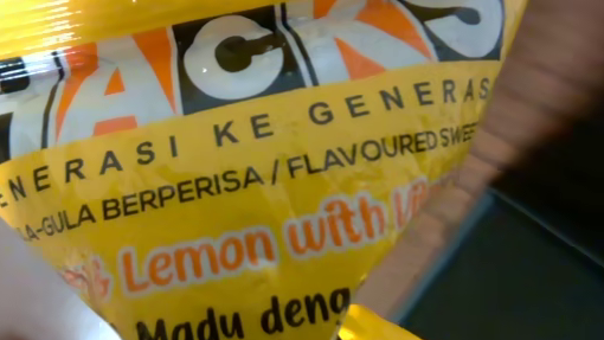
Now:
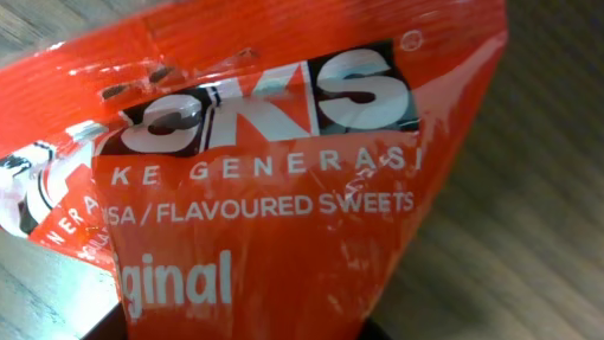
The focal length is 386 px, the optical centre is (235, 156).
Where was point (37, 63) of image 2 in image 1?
out of view
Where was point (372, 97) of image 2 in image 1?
moved
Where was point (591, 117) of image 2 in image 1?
out of view
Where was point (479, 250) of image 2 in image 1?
out of view
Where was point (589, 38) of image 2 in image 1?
out of view
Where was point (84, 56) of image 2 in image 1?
out of view
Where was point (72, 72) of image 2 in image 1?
out of view
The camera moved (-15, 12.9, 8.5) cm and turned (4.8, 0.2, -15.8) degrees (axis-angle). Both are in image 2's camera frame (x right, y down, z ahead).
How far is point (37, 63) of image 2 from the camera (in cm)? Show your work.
Same point in image 1: out of view, so can't triangulate
Depth ≈ 9.6 cm
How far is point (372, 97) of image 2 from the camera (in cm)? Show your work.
Same point in image 1: it moved, so can't triangulate
Depth ≈ 8.0 cm
